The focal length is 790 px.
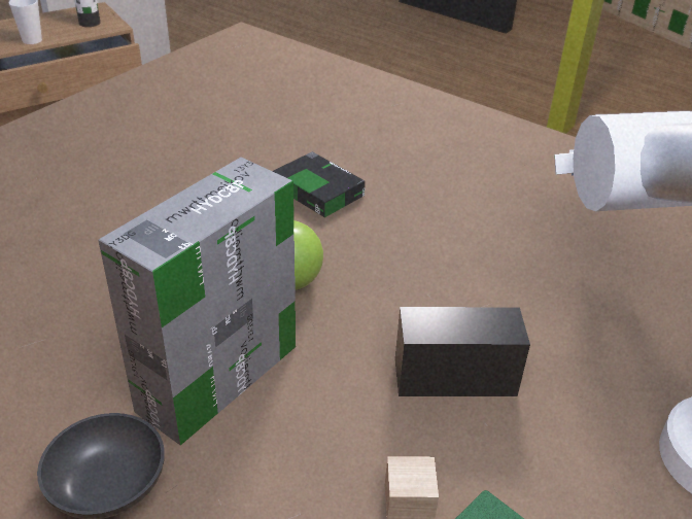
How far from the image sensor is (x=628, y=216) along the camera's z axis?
1041 mm

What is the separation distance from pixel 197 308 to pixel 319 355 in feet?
0.649

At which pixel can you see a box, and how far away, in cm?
[204,295], 66.5 cm

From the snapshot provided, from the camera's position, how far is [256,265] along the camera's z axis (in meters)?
0.711

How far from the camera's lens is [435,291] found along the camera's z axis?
2.990 ft

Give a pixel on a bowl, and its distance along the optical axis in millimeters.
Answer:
(101, 465), 706 millimeters

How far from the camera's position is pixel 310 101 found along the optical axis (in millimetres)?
1268

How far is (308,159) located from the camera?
3.552 feet

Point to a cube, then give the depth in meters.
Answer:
(411, 488), 0.654 meters

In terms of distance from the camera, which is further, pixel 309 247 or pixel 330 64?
pixel 330 64

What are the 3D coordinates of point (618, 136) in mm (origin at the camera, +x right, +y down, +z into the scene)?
(227, -102, 654)

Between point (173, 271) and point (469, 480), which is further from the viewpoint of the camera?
point (469, 480)

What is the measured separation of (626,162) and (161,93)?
2.753ft

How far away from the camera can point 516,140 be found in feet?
3.903

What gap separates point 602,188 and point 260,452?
0.386 m

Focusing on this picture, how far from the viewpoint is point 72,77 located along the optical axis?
2154mm

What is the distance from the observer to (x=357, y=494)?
0.695 m

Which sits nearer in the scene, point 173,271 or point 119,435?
point 173,271

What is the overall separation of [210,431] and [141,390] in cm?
7.6

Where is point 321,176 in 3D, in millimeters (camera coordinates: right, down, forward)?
(-32, -110, 1049)
